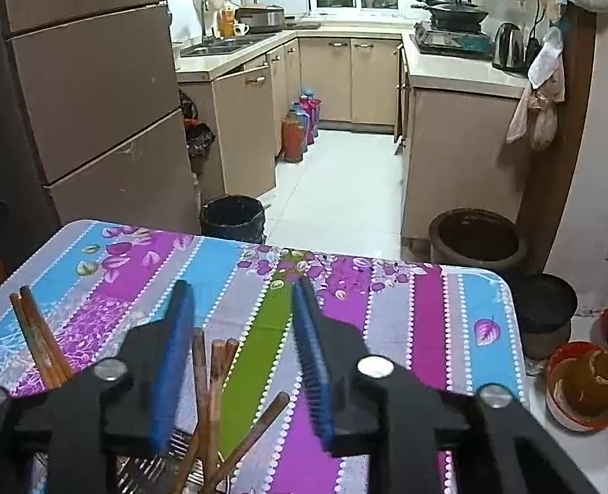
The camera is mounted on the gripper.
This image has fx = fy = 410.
Question: How far does the point at 36,321 lie from the point of view of this shot, in millimeters?
Answer: 227

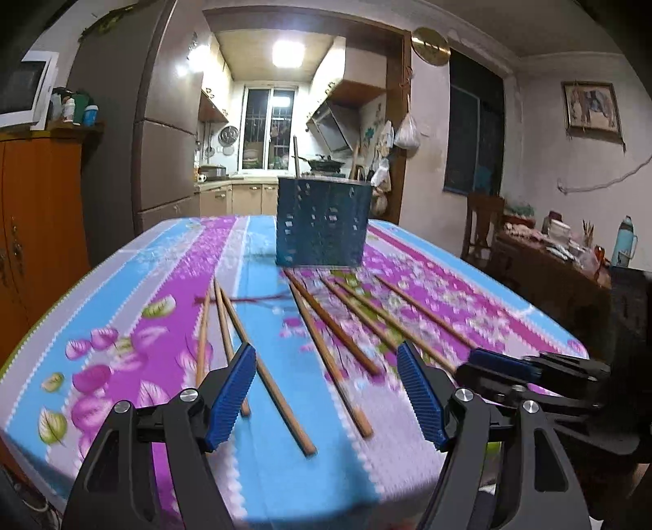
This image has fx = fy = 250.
Question: How far does the flowered tablecloth at 162,261 lie from the point of view of this shot, in millimeters?
Answer: 374

